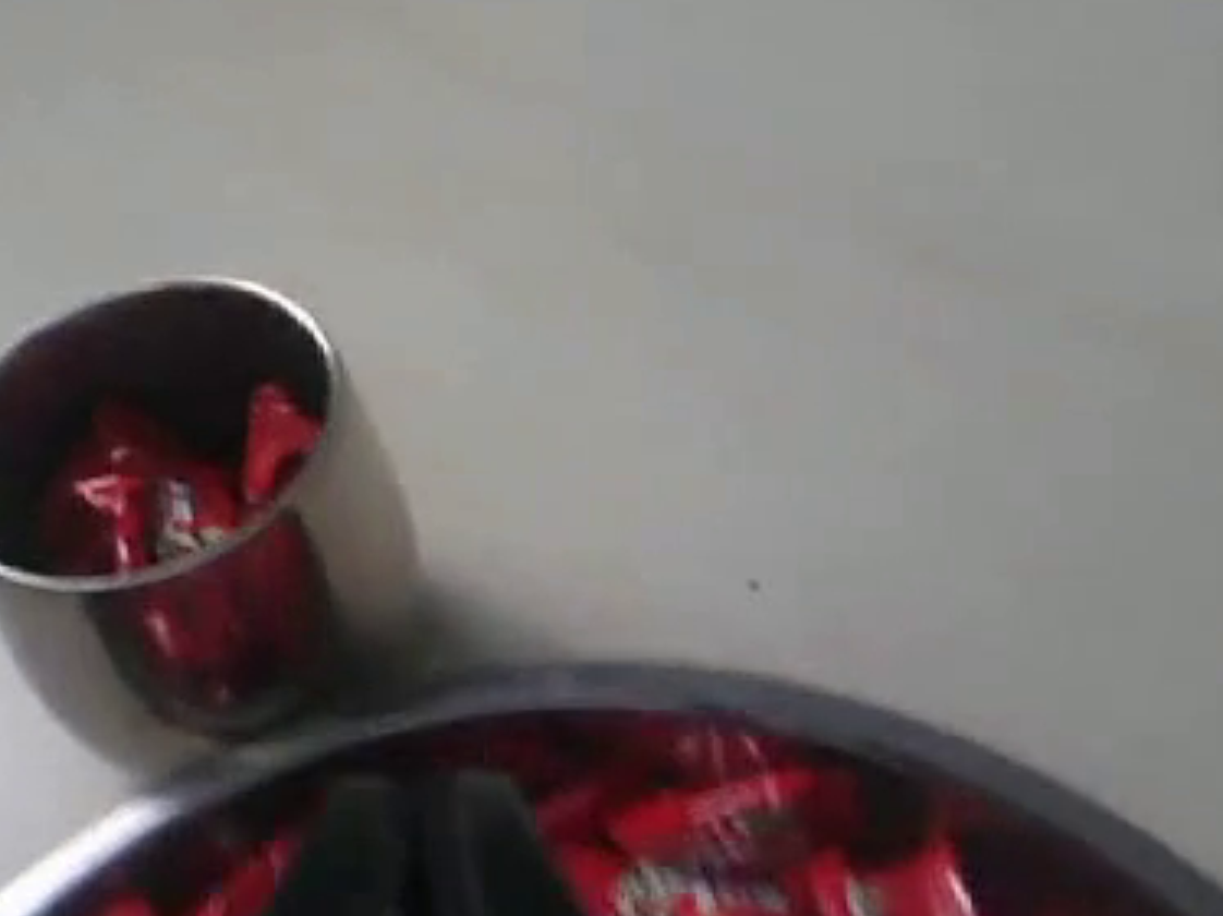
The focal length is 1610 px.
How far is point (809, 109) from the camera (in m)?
0.387
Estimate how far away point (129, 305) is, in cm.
27.7
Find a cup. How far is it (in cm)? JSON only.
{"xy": [165, 659], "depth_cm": 25.2}
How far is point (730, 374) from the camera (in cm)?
33.8
